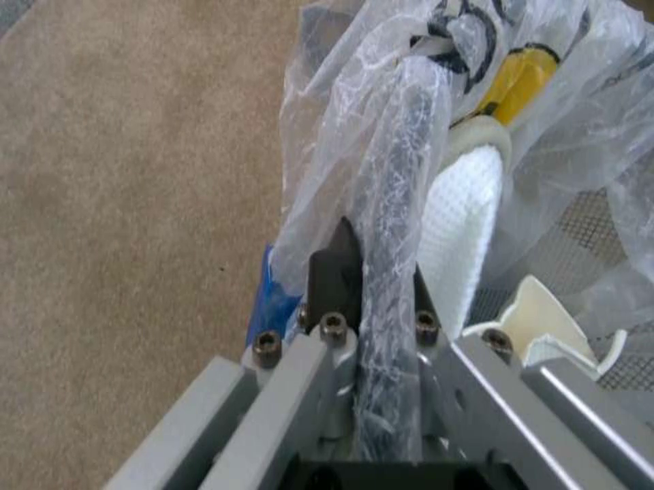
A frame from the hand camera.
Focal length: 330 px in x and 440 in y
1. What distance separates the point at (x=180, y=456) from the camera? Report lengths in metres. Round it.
around 0.06 metres
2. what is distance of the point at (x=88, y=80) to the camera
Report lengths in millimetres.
around 476 millimetres
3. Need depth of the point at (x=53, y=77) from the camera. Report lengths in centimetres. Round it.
around 47 centimetres
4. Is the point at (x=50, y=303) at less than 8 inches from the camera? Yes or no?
no
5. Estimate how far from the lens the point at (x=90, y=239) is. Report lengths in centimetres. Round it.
around 40 centimetres
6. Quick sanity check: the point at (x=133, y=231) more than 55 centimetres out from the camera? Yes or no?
no
